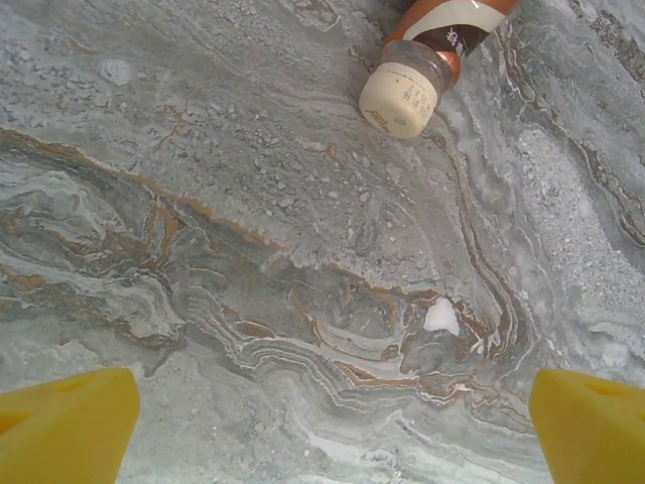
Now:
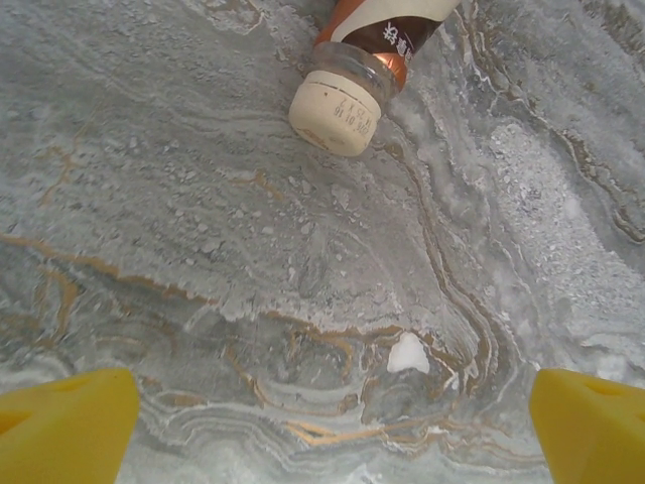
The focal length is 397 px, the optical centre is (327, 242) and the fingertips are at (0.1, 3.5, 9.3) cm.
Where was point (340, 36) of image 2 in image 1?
[411, 35]
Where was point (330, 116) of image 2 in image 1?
[399, 98]
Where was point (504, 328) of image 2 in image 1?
[523, 305]
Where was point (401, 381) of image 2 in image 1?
[435, 340]
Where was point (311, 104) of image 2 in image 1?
[384, 88]
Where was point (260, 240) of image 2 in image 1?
[326, 202]
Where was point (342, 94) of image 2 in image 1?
[410, 81]
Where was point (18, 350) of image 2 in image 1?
[129, 269]
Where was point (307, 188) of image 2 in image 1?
[367, 163]
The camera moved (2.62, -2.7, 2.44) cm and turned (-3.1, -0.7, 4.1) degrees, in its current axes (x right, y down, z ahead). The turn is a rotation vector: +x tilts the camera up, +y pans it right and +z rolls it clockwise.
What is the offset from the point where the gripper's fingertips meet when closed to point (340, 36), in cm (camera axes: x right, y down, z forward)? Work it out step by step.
In image 1: (411, 35)
Lens distortion: small
Without the rotation = (411, 35) rotated by (3.1, 0.7, -4.1) degrees = (402, 0)
Parallax in x = 402 - 340 = 62 px
Pixels from centre = 402 - 327 = 75 px
Depth = (focal length × move right - pixels from centre × move ahead) / parallax = (397 × 2.62 - 75 × 2.44) / 62 = (1040.14 - 183) / 62 = 857.14 / 62 = 13.8 cm
Right of the camera = (x - centre x) × depth / focal length = (340 - 327) × 13.8 / 397 = 0.5 cm
Down from the camera = (y - centre y) × depth / focal length = (36 - 242) × 13.8 / 397 = -7.2 cm
From the fingertips = (right, down, depth) - fingertips = (0.5, -7.2, 13.8) - (0.1, 3.5, 9.3) = (0.4, -10.7, 4.5) cm
Between the fingers? no
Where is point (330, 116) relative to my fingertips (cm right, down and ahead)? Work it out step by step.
In image 1: (399, 98)
Lens distortion: small
Without the rotation = (399, 98) rotated by (3.1, 0.7, -4.1) degrees = (394, 68)
Parallax in x = 394 - 330 = 64 px
Pixels from centre = 394 - 327 = 67 px
Depth = (focal length × move right - pixels from centre × move ahead) / parallax = (397 × 2.62 - 67 × 2.44) / 64 = (1040.14 - 163.48) / 64 = 876.66 / 64 = 13.7 cm
Right of the camera = (x - centre x) × depth / focal length = (330 - 327) × 13.7 / 397 = 0.1 cm
Down from the camera = (y - centre y) × depth / focal length = (116 - 242) × 13.7 / 397 = -4.3 cm
From the fingertips = (right, down, depth) - fingertips = (0.1, -4.3, 13.7) - (0.1, 3.5, 9.3) = (0.0, -7.8, 4.4) cm
Between the fingers? no
